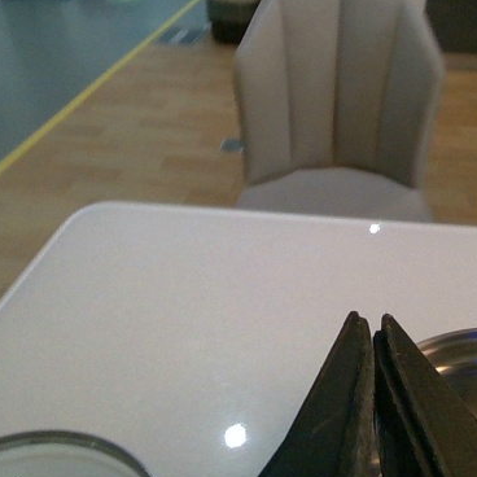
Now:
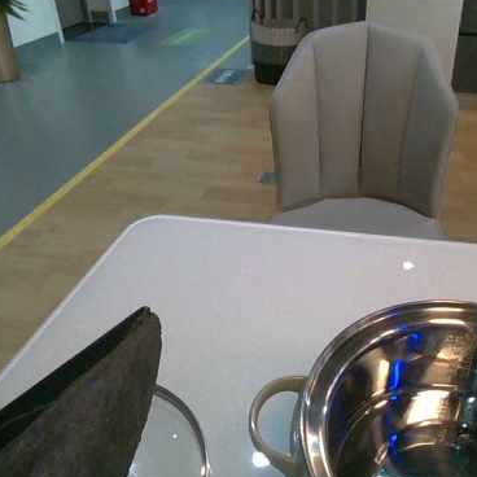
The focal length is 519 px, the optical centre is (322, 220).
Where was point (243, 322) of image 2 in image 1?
[216, 337]
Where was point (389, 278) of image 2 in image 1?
[387, 272]
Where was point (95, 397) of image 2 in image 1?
on the gripper
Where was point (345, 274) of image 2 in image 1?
[335, 269]
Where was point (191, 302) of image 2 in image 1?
[150, 314]
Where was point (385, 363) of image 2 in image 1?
hidden
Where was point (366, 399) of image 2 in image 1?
out of view
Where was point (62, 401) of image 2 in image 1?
on the gripper
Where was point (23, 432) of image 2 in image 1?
on the gripper
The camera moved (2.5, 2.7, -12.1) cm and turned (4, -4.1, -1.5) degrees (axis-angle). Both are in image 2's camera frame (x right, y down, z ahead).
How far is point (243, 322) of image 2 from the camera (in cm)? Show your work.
Same point in image 1: (216, 337)
Lens distortion: small
Corrected for the turn = (216, 337) rotated by (-4, 4.1, 1.5) degrees = (249, 372)
Shift in y = 372 - 322 = 50 px
Pixels from centre = 372 - 220 = 152 px
Depth = (focal length · move down - pixels from centre · move ahead) / shift = (519 · 2.7 - 152 · (-12.1)) / 50 = (1401.3 - (-1839.2)) / 50 = 3240.5 / 50 = 64.8 cm
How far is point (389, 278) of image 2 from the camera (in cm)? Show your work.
Same point in image 1: (387, 272)
Lens distortion: small
Corrected for the turn = (387, 272) rotated by (-4, 4.1, 1.5) degrees = (424, 312)
Shift in x = 424 - 389 = 35 px
Pixels from centre = 424 - 322 = 102 px
Depth = (focal length · move right - pixels from centre · move ahead) / shift = (519 · 2.5 - 102 · (-12.1)) / 35 = (1297.5 - (-1234.2)) / 35 = 2531.7 / 35 = 72.3 cm
